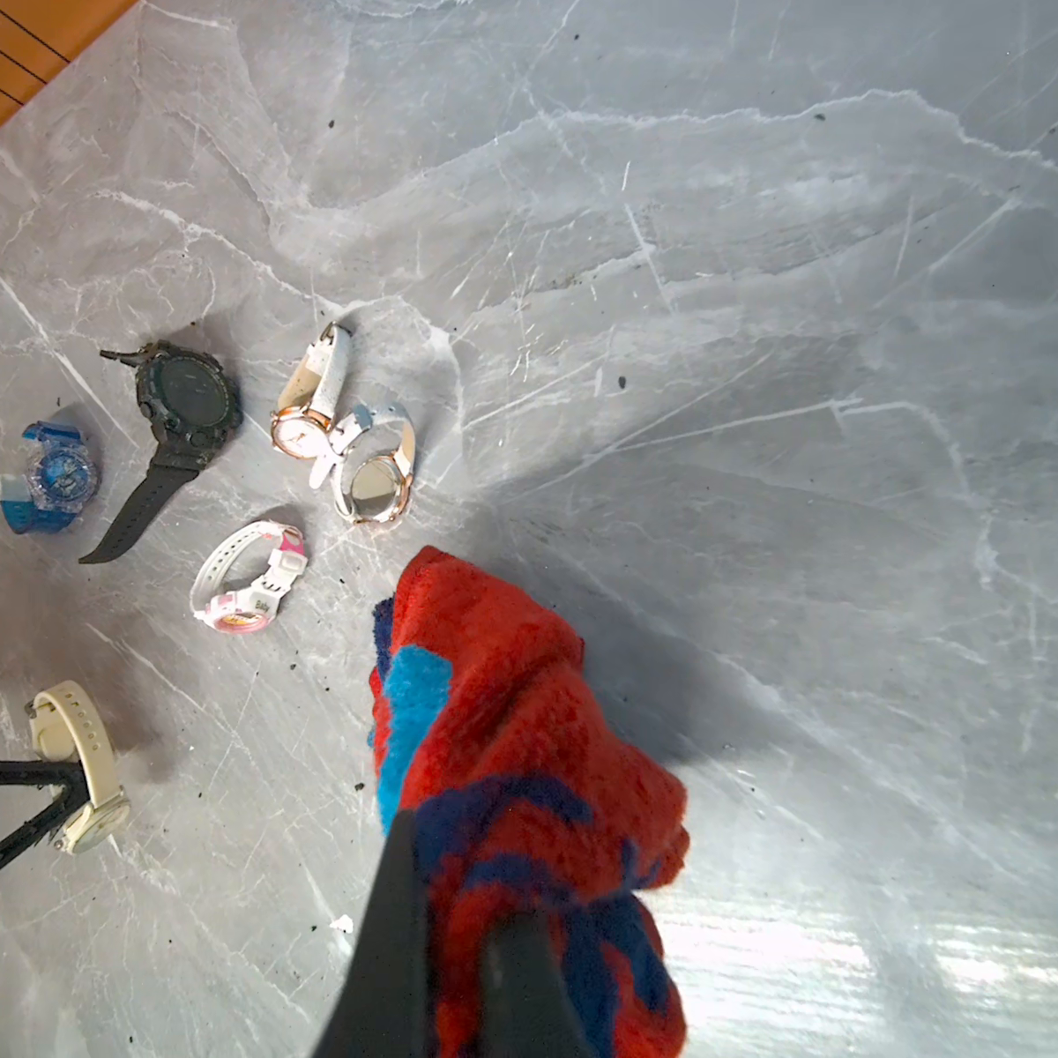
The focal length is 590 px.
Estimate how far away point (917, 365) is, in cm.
20.0
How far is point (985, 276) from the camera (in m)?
0.194
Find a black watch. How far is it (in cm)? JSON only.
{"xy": [188, 398], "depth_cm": 31.5}
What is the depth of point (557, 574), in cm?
25.0
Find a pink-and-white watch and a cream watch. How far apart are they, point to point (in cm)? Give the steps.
Pink-and-white watch: pixel (234, 611), depth ≈ 29.3 cm
Cream watch: pixel (305, 413), depth ≈ 29.3 cm
Offset across the image ≈ 9.8 cm
Depth offset = 29.3 - 29.3 = 0.0 cm
Straight-line distance = √(offset across the image² + depth offset²) = √(9.8² + 0.0²) = 9.8 cm
